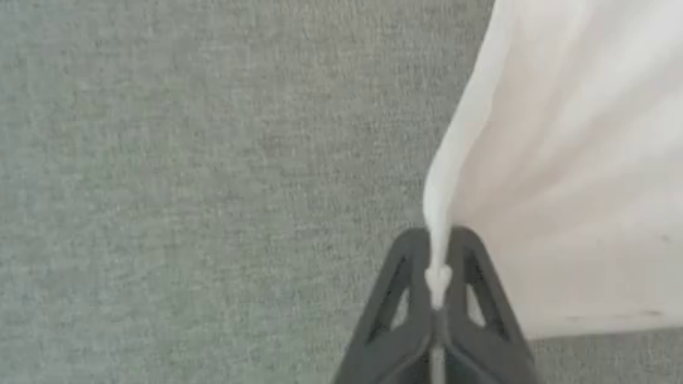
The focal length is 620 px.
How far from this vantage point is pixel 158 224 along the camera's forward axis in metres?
0.176

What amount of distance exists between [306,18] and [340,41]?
0.011 m

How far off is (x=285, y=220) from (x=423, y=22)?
0.226ft

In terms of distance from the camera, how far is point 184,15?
181 mm

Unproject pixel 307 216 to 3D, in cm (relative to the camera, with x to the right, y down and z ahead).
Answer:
(-0.9, 0.7, 17.5)

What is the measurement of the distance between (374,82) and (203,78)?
0.151 feet

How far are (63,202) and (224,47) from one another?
58 millimetres

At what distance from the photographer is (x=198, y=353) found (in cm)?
17.4

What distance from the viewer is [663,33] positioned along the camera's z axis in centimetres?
15.6

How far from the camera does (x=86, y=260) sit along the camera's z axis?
0.175m

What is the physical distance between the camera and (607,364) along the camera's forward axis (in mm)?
175

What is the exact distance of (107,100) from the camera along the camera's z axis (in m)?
0.179

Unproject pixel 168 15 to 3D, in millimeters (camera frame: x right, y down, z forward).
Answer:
(-46, -48, 182)

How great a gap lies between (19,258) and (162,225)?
36 mm

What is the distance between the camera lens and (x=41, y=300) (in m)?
0.175

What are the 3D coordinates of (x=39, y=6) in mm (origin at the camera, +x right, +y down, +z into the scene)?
(-80, -50, 183)

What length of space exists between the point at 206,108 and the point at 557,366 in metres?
0.124

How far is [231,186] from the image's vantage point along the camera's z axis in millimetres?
176
